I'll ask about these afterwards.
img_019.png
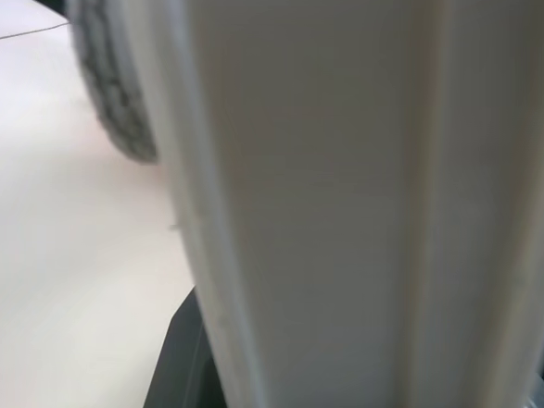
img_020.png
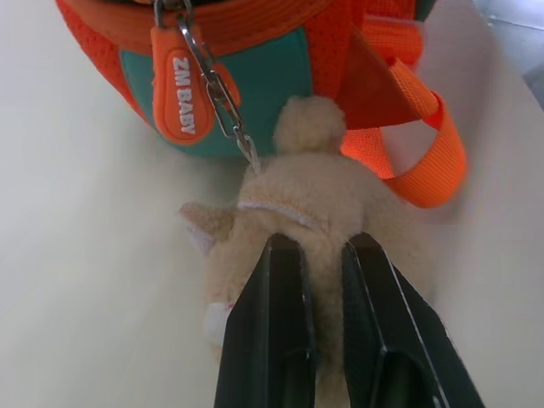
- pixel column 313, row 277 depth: 8 cm.
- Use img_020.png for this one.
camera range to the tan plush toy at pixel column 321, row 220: 9 cm.
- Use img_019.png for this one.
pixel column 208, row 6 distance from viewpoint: 4 cm.
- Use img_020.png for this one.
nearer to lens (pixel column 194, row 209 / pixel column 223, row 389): Pixel column 223, row 389.
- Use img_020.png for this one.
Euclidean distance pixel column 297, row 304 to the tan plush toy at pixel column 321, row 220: 3 cm.
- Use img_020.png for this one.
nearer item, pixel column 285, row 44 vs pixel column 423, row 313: Pixel column 423, row 313.
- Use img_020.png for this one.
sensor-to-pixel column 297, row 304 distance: 7 cm.
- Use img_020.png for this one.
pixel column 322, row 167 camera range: 10 cm.
